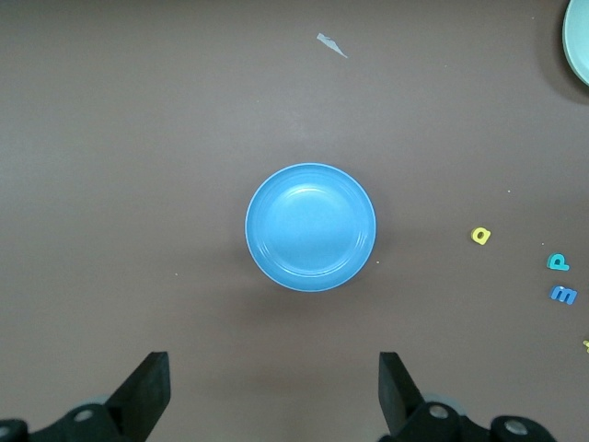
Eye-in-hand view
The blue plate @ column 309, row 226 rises 1.9 cm from the work surface.
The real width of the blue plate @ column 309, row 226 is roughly 19.9 cm.
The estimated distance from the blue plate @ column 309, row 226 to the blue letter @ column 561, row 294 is 42.1 cm.
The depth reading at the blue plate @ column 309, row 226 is 56.1 cm.
